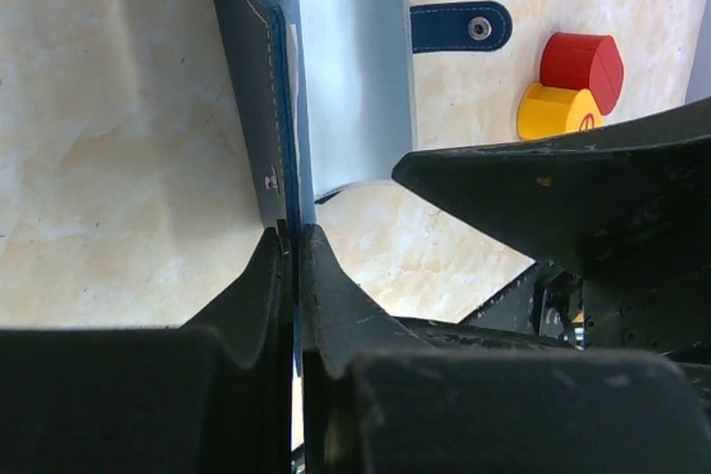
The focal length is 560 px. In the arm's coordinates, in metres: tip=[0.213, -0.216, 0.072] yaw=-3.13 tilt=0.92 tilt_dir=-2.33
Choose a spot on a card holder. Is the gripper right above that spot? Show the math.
Card holder: at (319, 80)
Spot straight below the gripper: (178, 189)
Error right in the image ≈ 0.044 m
Error up in the image ≈ 0.036 m
Image right, in the arm's axes = (cos(yaw), sin(yaw)) = (cos(-3.13), sin(-3.13)) = (-1.000, -0.012)
Image up, in the arm's axes = (-sin(yaw), cos(yaw)) = (0.012, -1.000)
Move = error right * image right + error up * image up = 0.044 * (-1.000, -0.012) + 0.036 * (0.012, -1.000) = (-0.044, -0.037) m
Target = tip + move = (0.213, -0.216) + (-0.044, -0.037) = (0.169, -0.253) m
Distance to move = sqrt((-0.044)^2 + (-0.037)^2) = 0.057 m
Lined up (within 0.02 m)? 0.057 >= 0.02, so no
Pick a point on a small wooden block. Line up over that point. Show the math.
Small wooden block: at (560, 109)
Spot straight below the gripper: (178, 189)
Error right in the image ≈ 0.248 m
Error up in the image ≈ 0.006 m
Image right, in the arm's axes = (cos(yaw), sin(yaw)) = (cos(-3.13), sin(-3.13)) = (-1.000, -0.012)
Image up, in the arm's axes = (-sin(yaw), cos(yaw)) = (0.012, -1.000)
Move = error right * image right + error up * image up = 0.248 * (-1.000, -0.012) + 0.006 * (0.012, -1.000) = (-0.248, -0.009) m
Target = tip + move = (0.213, -0.216) + (-0.248, -0.009) = (-0.035, -0.225) m
Distance to move = sqrt((-0.248)^2 + (-0.009)^2) = 0.248 m
Lined up before moving (within 0.02 m)? 0.248 >= 0.02, so no
